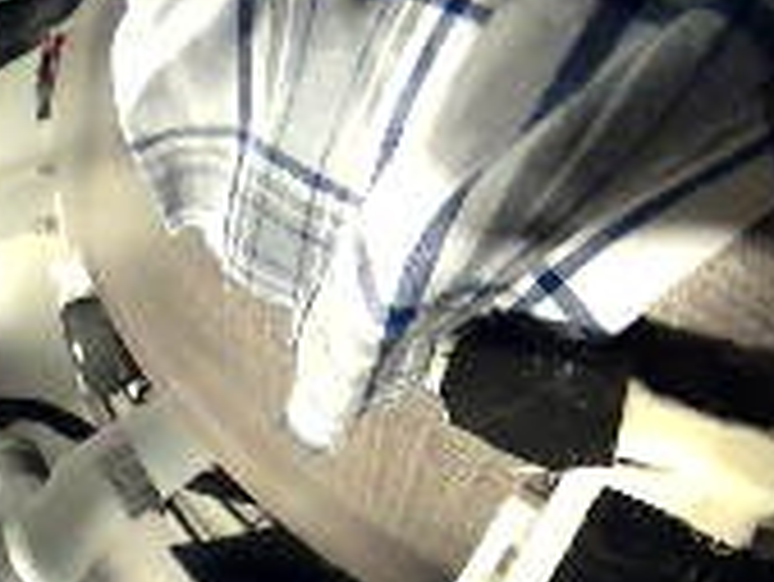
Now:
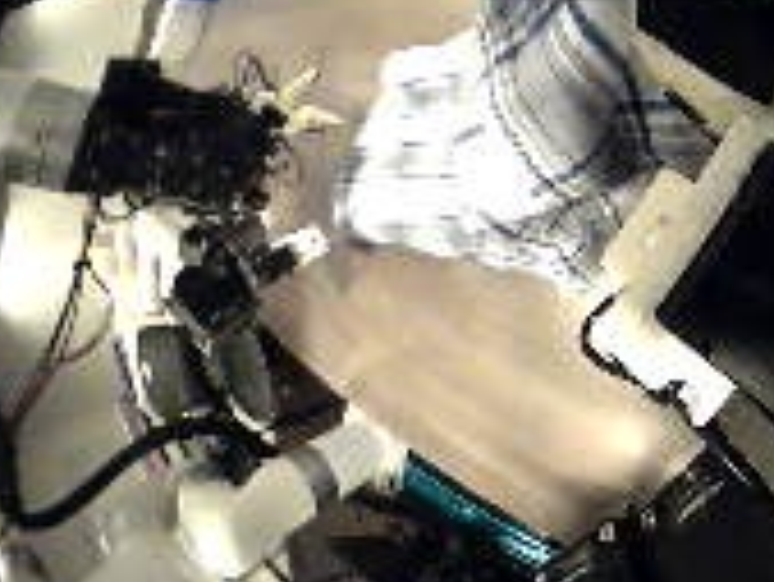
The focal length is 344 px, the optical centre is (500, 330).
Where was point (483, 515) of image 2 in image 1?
hidden
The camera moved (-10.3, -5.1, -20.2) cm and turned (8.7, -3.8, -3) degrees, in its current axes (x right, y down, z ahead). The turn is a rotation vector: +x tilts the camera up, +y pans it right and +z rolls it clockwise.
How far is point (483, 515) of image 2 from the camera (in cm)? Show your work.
Match in image 1: hidden, so can't triangulate
Depth: about 47.8 cm
